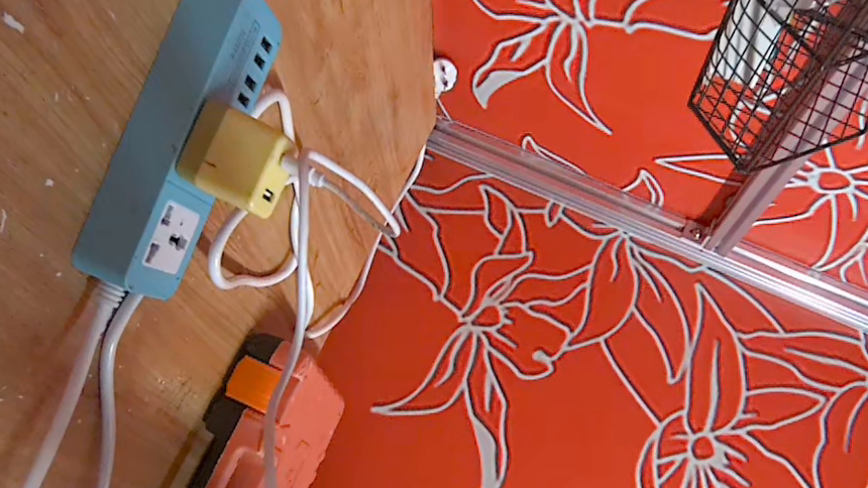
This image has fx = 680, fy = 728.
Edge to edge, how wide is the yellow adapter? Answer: 0.051 metres
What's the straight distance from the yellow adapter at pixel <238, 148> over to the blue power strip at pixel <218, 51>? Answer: 0.050 metres
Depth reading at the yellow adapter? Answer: 0.333 metres
